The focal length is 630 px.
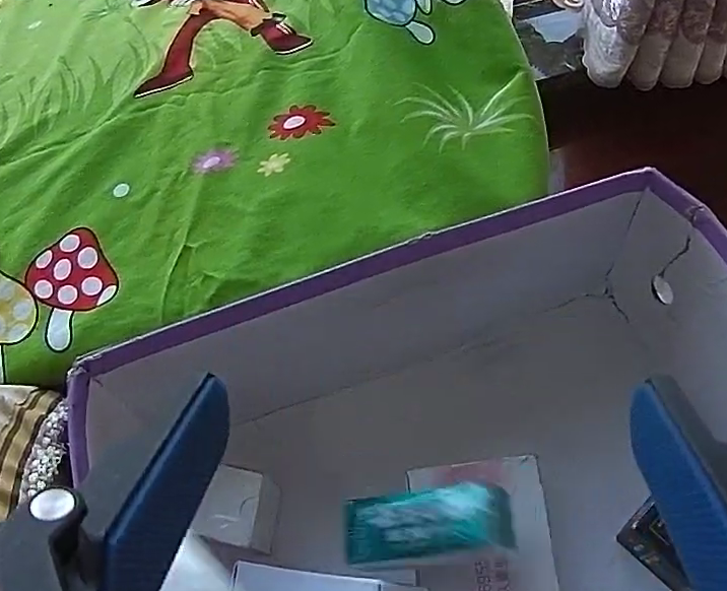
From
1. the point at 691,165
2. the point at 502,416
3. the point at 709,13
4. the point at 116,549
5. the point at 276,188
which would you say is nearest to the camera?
the point at 116,549

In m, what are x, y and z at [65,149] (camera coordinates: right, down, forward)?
(-0.190, -0.085, 0.355)

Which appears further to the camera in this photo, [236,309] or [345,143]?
[345,143]

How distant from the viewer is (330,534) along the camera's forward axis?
315 mm

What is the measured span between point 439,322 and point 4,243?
253 mm

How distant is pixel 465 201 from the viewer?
0.29m

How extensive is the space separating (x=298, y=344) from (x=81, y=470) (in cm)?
12.2

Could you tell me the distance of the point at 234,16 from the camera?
16.05 inches

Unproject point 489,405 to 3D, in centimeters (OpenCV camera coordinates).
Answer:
(7.1, 6.4, 35.1)

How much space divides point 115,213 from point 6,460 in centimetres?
15.0

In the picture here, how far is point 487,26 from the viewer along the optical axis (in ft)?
1.10

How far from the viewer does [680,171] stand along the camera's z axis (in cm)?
104.3

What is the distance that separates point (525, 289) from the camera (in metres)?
0.34

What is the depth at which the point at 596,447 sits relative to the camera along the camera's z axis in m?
0.33

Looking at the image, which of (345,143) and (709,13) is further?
(709,13)

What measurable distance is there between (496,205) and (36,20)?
17.06 inches

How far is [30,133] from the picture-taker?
0.37m

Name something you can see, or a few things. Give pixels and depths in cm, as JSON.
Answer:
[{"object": "teal toothpaste box", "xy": [428, 522], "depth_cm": 26.6}, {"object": "green cartoon sheet", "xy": [180, 108], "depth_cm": 36.1}]
